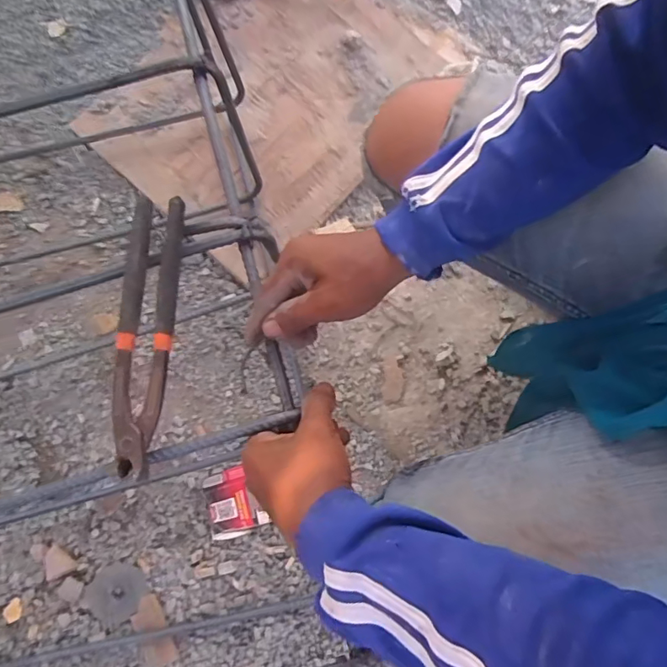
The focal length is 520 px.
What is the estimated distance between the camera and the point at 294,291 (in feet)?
1.306

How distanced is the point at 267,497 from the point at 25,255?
59.4 cm

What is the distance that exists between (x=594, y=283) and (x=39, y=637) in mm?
720

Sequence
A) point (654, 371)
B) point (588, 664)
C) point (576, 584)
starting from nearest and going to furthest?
point (588, 664)
point (576, 584)
point (654, 371)

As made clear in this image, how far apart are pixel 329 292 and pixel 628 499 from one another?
243 millimetres

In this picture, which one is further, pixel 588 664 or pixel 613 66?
pixel 613 66

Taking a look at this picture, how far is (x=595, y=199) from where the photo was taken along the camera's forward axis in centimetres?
40.0

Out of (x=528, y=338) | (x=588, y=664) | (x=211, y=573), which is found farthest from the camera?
(x=211, y=573)

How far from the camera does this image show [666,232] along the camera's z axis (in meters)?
0.395

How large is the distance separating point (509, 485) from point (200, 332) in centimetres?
48.0

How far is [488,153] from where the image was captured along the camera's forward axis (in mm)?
359

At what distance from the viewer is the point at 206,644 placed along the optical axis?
62.1 centimetres

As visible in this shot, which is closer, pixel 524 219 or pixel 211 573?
pixel 524 219

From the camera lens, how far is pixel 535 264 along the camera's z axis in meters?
0.447

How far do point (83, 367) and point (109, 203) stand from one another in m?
0.241

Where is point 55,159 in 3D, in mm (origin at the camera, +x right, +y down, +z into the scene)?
(-411, -257, 771)

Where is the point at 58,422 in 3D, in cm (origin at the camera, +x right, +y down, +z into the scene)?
(-36.3, 11.7, 69.0)

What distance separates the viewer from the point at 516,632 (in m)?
0.253

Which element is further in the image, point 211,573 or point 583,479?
point 211,573

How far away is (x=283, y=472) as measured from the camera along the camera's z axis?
35.7 centimetres

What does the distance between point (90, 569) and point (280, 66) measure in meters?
0.744

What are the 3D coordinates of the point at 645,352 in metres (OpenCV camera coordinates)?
(0.245, 0.015, 0.409)

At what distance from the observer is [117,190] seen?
757 mm
